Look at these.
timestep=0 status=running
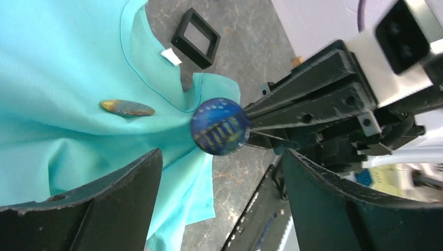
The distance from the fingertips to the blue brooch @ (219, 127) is 2.7 cm.
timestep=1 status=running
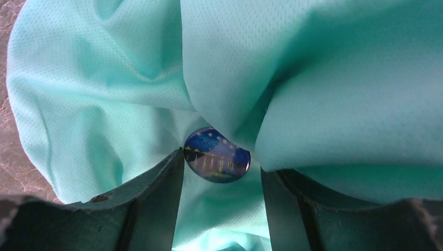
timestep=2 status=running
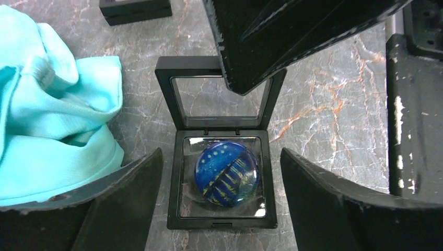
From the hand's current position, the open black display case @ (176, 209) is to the left.
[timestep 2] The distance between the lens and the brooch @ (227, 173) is 14.9 cm.
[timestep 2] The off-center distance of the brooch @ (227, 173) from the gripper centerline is 0.3 cm right.
